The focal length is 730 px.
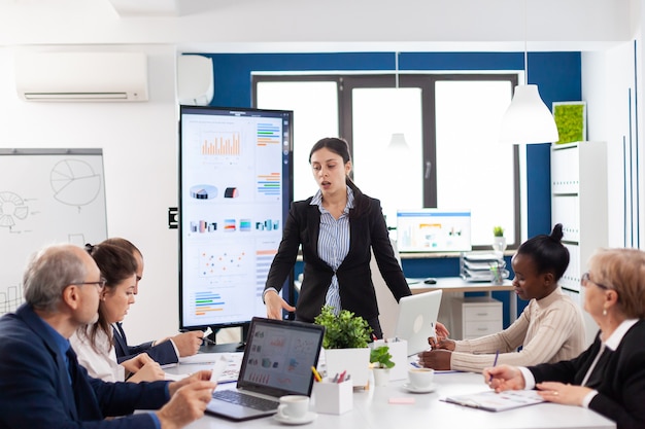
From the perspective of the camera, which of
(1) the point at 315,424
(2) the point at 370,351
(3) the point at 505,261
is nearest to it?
(1) the point at 315,424

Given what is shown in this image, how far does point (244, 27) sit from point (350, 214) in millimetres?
2064

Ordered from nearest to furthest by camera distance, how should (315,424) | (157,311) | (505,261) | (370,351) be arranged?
(315,424) < (370,351) < (157,311) < (505,261)

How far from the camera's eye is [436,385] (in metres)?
2.36

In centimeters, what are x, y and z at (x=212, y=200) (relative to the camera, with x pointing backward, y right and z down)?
(-396, -60, -8)

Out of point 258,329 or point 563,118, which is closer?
point 258,329

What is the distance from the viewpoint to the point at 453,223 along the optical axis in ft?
21.8

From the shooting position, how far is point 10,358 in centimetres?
171

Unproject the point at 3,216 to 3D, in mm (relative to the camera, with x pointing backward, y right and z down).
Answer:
(-4219, -1852, 12)

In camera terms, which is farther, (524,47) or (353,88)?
(353,88)

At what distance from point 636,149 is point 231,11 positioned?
2.91 m

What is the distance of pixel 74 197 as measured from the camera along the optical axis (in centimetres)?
431

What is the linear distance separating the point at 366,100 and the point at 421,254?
1.59 meters

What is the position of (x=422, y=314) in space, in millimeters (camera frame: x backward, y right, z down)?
(-2693, 373, 371)

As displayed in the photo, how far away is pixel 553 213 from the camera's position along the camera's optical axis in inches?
274

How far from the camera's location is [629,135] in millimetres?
5102

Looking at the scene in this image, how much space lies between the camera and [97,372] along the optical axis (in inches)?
91.2

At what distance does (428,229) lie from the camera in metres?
6.63

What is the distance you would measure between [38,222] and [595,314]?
329 centimetres

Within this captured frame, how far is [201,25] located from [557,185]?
3.77m

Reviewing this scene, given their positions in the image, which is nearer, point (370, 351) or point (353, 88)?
point (370, 351)

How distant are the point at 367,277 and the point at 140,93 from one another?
2234 millimetres

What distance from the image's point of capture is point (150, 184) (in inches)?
185
